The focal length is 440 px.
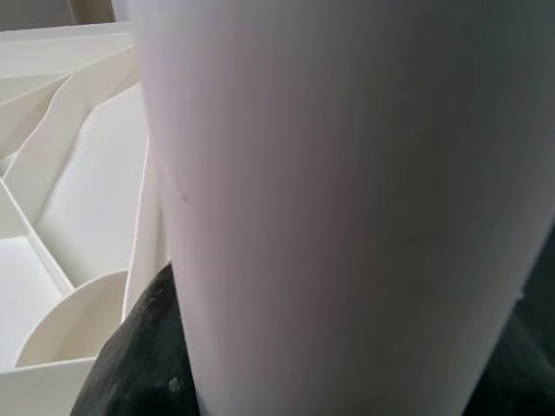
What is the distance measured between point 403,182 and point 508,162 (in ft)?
0.038

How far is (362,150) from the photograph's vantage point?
4.6 centimetres

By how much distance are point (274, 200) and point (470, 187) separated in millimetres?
21

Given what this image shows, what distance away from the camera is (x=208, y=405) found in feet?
0.199

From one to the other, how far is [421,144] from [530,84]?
0.039 ft

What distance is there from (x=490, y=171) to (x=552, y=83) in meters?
0.010

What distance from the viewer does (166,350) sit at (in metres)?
0.061

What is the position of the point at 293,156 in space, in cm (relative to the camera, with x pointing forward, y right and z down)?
(4.7, 0.2, -0.6)

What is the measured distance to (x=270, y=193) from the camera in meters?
0.050

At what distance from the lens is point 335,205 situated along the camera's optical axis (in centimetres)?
4.9

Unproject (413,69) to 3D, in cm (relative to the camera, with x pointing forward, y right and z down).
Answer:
(4.2, 1.3, -1.3)

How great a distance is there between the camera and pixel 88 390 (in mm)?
60

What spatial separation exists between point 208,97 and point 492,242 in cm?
3.7

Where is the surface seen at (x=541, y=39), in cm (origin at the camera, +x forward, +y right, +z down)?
(4.2, 2.5, -1.6)

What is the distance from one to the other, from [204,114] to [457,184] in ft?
0.094

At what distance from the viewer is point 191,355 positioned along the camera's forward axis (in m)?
0.061

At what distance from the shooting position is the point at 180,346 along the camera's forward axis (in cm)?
6.2

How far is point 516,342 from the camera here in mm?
62
